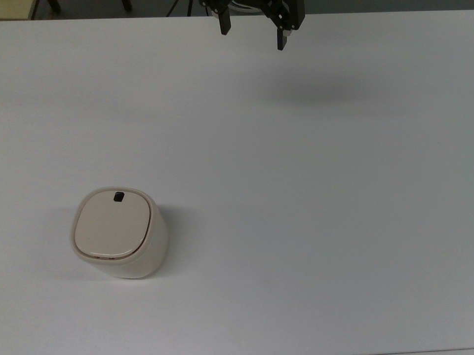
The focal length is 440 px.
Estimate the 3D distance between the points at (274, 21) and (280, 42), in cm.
3.7
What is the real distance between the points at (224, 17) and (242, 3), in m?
0.052
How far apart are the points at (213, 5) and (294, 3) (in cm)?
13.0
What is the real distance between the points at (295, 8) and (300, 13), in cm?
2.8
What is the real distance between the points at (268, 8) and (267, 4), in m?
0.005
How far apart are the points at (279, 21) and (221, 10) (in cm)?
8.8
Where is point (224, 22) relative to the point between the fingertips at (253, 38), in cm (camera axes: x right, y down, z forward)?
-4.1, -1.9, -1.3
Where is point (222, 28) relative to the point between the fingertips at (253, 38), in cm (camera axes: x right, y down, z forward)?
-4.6, -1.2, -0.7
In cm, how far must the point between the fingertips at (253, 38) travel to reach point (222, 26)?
4.9
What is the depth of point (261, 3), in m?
0.582
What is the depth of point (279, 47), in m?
0.643
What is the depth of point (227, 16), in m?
0.652
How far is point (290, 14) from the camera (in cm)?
58.7
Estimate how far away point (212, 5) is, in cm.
62.9
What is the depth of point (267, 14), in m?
0.594
